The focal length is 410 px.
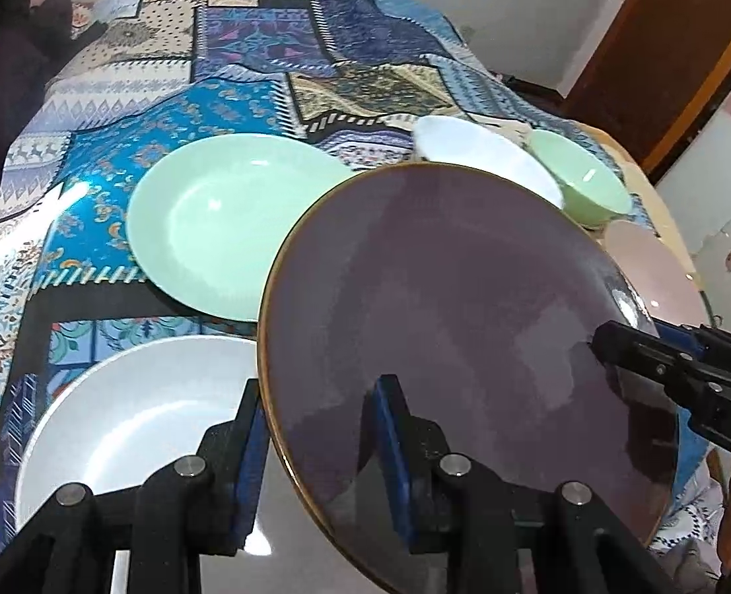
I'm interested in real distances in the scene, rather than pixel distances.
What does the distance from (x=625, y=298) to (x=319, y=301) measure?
6.27 inches

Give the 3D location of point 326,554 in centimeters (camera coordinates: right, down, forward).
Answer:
(-1.6, 12.3, 16.5)

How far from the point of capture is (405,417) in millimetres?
101

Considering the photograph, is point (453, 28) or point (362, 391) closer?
point (362, 391)

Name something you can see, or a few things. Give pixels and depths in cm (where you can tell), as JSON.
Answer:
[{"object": "white plate", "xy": [139, 428], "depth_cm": 17.0}, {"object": "mint green plate", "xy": [225, 216], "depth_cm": 27.2}, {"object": "wooden door", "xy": [687, 26]}]

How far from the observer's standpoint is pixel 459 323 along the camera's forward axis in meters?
0.15

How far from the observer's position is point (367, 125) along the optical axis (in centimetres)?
35.7

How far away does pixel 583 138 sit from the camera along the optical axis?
1.494 ft

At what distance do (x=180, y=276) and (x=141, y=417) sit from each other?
9.1 cm

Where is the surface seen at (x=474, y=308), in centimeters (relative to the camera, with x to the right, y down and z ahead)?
(4.4, 0.5, 16.0)

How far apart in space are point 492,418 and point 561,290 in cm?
7.7

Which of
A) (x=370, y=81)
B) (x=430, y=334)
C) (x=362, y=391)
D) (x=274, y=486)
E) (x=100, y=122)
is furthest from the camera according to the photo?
(x=370, y=81)

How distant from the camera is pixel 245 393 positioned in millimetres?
109

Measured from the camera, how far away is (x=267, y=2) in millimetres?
543

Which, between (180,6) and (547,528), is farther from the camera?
(180,6)

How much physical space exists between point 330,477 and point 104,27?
70.6 centimetres

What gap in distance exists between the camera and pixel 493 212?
17.5 cm

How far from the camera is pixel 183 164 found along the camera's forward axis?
0.28m
